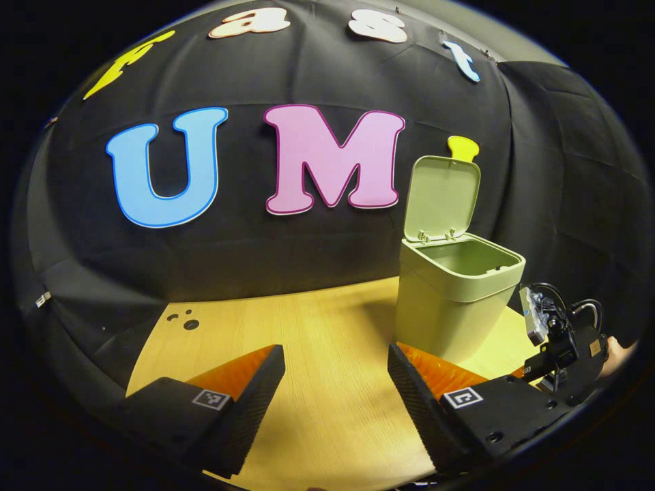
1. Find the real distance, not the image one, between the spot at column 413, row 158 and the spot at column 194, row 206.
About 22.5 inches.
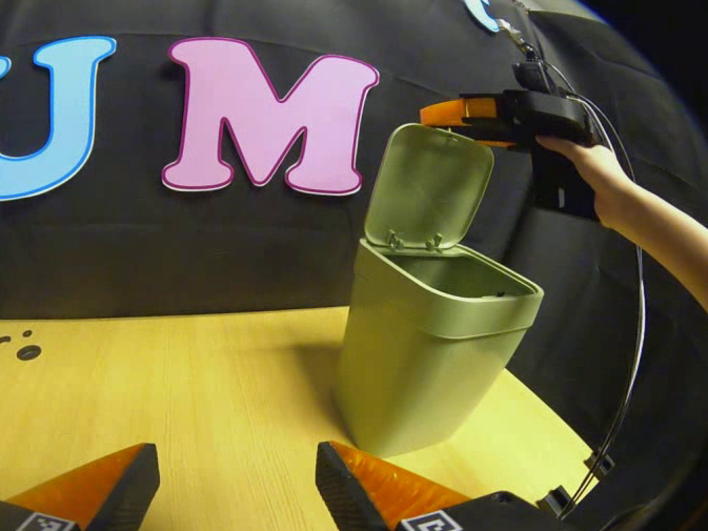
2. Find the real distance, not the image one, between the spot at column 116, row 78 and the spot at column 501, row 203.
About 35.1 inches.
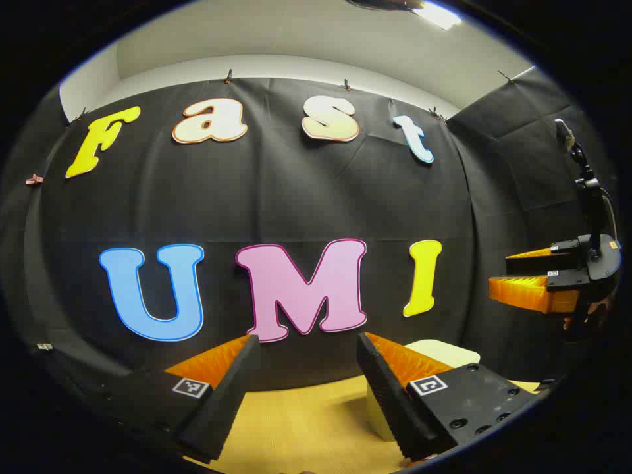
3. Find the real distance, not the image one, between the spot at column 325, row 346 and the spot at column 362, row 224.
About 16.8 inches.
